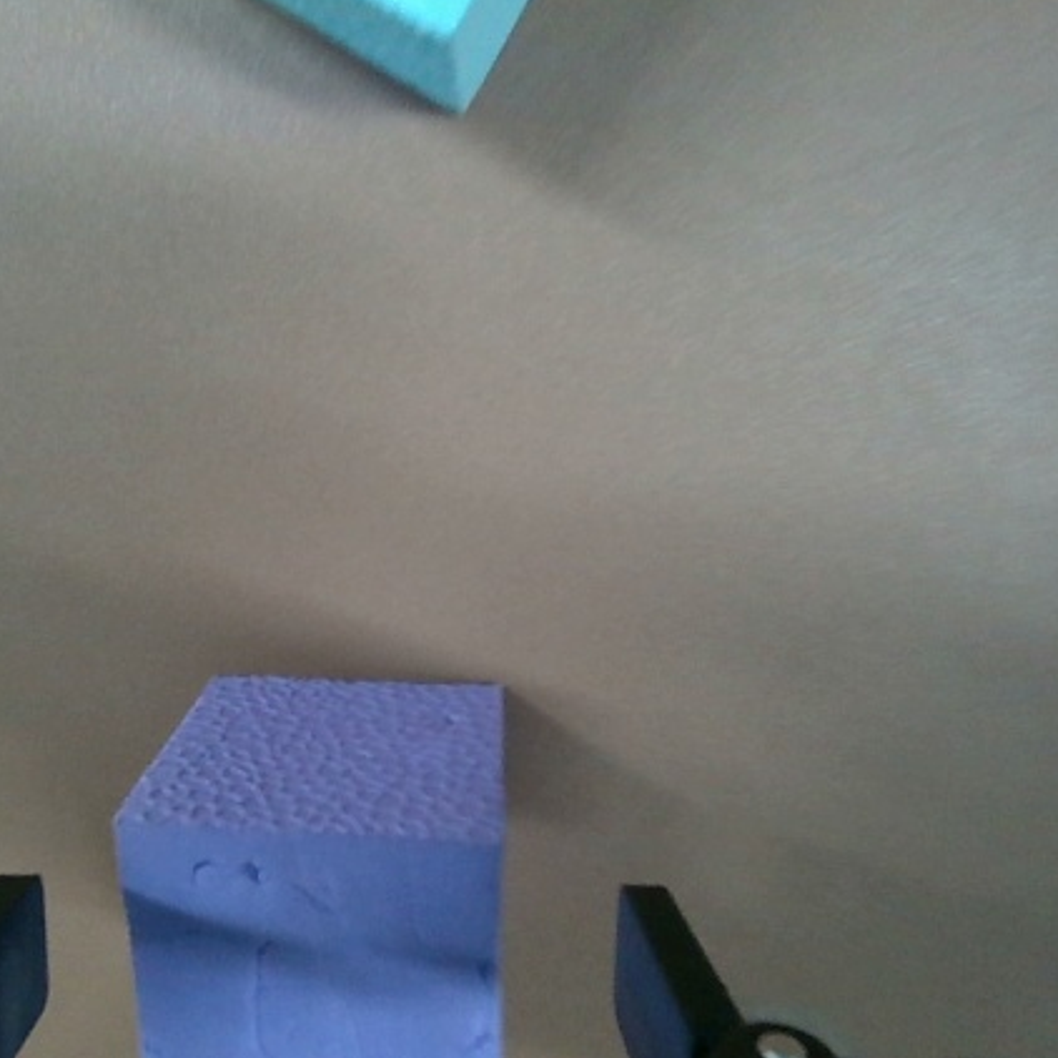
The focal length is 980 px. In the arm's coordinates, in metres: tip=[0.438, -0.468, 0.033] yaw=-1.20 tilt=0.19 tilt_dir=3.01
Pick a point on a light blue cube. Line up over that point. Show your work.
Light blue cube: at (427, 16)
Where the gripper would land: (332, 932)
Gap right in the picture ≈ 0.018 m
Gap up in the picture ≈ 0.134 m
Picture right, in the arm's axes = (cos(yaw), sin(yaw)) = (cos(-1.20), sin(-1.20)) = (0.362, -0.932)
Picture up, in the arm's axes = (-sin(yaw), cos(yaw)) = (0.932, 0.362)
Move = gap right × picture right + gap up × picture up = 0.018 × (0.362, -0.932) + 0.134 × (0.932, 0.362) = (0.131, 0.032) m
New position = tip + move = (0.438, -0.468) + (0.131, 0.032) = (0.569, -0.436) m
Distance to move = √(0.131² + 0.032²) = 0.135 m
Lined up before the move (within 0.02 m)? 0.135 ≥ 0.02, so no
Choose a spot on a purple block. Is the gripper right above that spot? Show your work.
Purple block: at (312, 836)
Where the gripper would land: (332, 932)
Gap right in the picture ≈ 0.000 m
Gap up in the picture ≈ 0.029 m
Picture right, in the arm's axes = (cos(yaw), sin(yaw)) = (cos(-1.20), sin(-1.20)) = (0.362, -0.932)
Picture up, in the arm's axes = (-sin(yaw), cos(yaw)) = (0.932, 0.362)
Move = gap right × picture right + gap up × picture up = 0.000 × (0.362, -0.932) + 0.029 × (0.932, 0.362) = (0.027, 0.010) m
New position = tip + move = (0.438, -0.468) + (0.027, 0.010) = (0.465, -0.458) m
Distance to move = √(0.027² + 0.010²) = 0.029 m
Lined up (within 0.02 m)? 0.029 ≥ 0.02, so no
